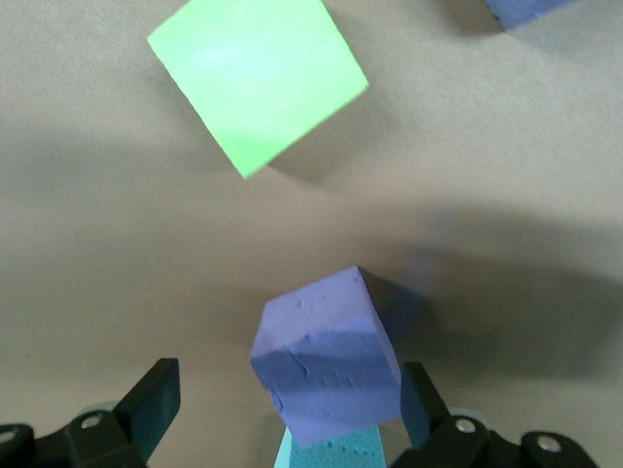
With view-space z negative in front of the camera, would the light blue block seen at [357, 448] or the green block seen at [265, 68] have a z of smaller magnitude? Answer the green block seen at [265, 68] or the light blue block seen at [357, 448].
the green block

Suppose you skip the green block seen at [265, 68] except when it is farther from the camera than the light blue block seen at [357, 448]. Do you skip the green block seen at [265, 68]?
yes

